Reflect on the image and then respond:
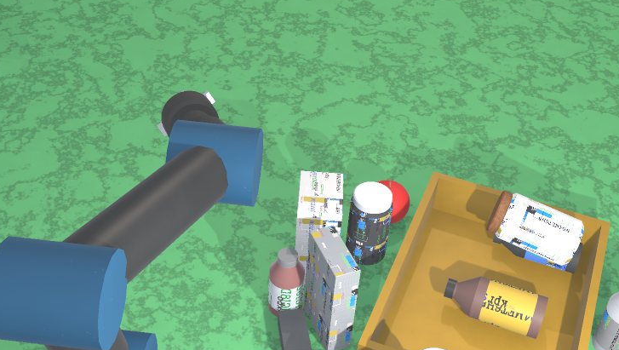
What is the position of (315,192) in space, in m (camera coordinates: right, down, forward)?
(0.009, 0.027, 1.287)

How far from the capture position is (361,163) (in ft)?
5.23

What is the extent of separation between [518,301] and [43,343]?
725mm

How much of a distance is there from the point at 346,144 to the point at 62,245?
867mm

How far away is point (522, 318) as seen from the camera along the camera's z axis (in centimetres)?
127.2

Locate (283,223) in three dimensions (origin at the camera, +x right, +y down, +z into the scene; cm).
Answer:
(-4.5, 8.3, 146.7)

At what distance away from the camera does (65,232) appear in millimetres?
1422

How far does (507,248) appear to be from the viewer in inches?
56.04

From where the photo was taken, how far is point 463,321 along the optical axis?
4.346 ft

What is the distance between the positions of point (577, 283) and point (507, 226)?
0.18 metres

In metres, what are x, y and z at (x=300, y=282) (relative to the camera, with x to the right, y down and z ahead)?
(-0.013, 0.160, 1.273)

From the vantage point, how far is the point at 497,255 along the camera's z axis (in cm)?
143.5

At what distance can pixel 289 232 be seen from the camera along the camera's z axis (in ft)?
4.76

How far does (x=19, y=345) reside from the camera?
125.0cm

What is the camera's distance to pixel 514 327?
4.208 feet

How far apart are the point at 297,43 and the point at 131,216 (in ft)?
3.41
